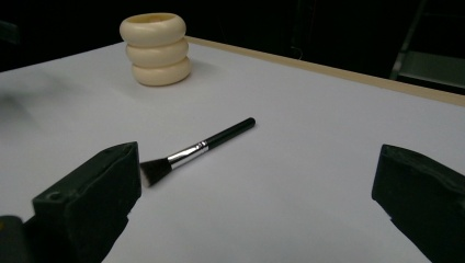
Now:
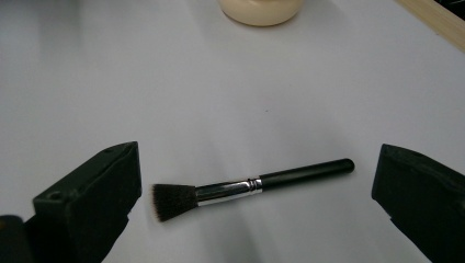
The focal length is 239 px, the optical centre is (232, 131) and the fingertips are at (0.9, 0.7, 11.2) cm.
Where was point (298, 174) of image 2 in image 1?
[225, 132]
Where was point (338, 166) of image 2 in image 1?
[246, 122]
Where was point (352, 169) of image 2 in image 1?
[254, 122]
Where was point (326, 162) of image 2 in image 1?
[239, 123]
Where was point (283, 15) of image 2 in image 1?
[181, 74]
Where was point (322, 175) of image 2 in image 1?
[239, 130]
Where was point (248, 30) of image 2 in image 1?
[160, 88]
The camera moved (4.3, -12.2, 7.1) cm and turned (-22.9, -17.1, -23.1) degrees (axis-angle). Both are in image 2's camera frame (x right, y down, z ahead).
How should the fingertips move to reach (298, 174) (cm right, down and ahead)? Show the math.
Same point in image 1: (225, 132)
Lens distortion: small
Without the rotation = (225, 132) rotated by (22.9, 17.1, 23.1) degrees = (321, 44)
Parallax in y = 44 − 174 = -130 px
Pixels from centre = 44 − 131 = -87 px
Depth = (focal length × move down − pixels from centre × move ahead) ÷ parallax = (239 × (-12.2) − (-87) × 7.1) ÷ (-130) = (-2915.8 − (-617.7)) ÷ (-130) = -2298.1 ÷ (-130) = 17.7 cm
Right of the camera = (x − centre x) × depth ÷ focal length = (298 − 232) × 17.7 ÷ 239 = 4.9 cm
Down from the camera = (y − centre y) × depth ÷ focal length = (174 − 131) × 17.7 ÷ 239 = 3.2 cm
From the fingertips = (right, down, depth) − fingertips = (4.9, 3.2, 17.7) − (0.9, 0.7, 11.2) = (4.0, 2.5, 6.5) cm
Would closing now pinch that exact spot? no
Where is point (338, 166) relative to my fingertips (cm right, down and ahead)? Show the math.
Same point in image 1: (246, 122)
Lens distortion: small
Without the rotation = (246, 122) rotated by (22.9, 17.1, 23.1) degrees = (350, 41)
Parallax in y = 41 − 166 = -125 px
Pixels from centre = 41 − 131 = -90 px
Depth = (focal length × move down − pixels from centre × move ahead) ÷ parallax = (239 × (-12.2) − (-90) × 7.1) ÷ (-125) = (-2915.8 − (-639)) ÷ (-125) = -2276.8 ÷ (-125) = 18.2 cm
Right of the camera = (x − centre x) × depth ÷ focal length = (338 − 232) × 18.2 ÷ 239 = 8.1 cm
Down from the camera = (y − centre y) × depth ÷ focal length = (166 − 131) × 18.2 ÷ 239 = 2.7 cm
From the fingertips = (right, down, depth) − fingertips = (8.1, 2.7, 18.2) − (0.9, 0.7, 11.2) = (7.2, 2.0, 7.0) cm
Would closing now pinch that exact spot? no
